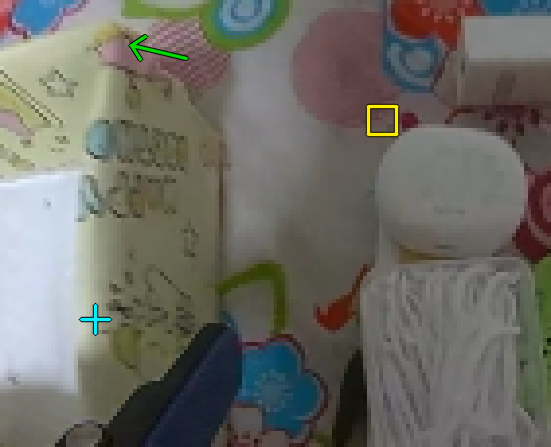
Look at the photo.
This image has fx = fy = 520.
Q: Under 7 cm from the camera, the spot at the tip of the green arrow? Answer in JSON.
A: {"estimate": false}
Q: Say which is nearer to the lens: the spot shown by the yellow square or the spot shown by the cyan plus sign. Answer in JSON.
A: {"estimate": "spot shown by the cyan plus sign"}
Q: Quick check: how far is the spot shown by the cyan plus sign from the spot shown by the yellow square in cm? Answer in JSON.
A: {"estimate_cm": 15.0}
